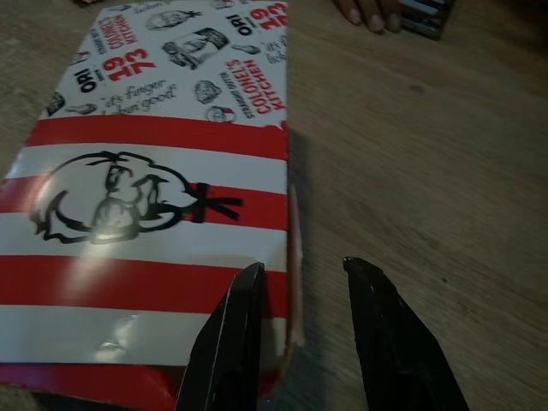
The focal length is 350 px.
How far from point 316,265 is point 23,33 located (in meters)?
0.32

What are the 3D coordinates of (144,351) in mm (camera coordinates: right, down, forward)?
(-41, 46, 105)

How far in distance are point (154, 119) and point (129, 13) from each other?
0.07 meters

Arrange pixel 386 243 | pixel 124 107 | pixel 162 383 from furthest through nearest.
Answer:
pixel 386 243 > pixel 124 107 > pixel 162 383

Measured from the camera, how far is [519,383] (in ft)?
0.59

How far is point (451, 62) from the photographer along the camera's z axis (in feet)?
1.10

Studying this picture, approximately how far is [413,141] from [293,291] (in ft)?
0.64

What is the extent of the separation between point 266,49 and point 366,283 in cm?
14.1

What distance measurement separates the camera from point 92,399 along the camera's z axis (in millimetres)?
97

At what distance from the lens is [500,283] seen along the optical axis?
0.690 ft

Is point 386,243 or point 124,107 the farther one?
point 386,243

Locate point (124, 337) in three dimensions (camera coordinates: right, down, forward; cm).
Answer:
(-4.7, 4.2, 10.5)

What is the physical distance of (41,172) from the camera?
0.12m

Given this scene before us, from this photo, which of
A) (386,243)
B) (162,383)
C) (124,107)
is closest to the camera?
(162,383)

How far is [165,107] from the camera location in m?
0.15

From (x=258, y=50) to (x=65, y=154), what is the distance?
108 mm

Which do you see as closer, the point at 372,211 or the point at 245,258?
the point at 245,258

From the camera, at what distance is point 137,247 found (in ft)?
0.39

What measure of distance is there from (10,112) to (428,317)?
12.34 inches

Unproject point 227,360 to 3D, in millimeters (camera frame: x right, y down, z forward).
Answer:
(-10, 32, 69)

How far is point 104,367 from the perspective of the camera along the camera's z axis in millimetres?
99

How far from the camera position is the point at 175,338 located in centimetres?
10.8
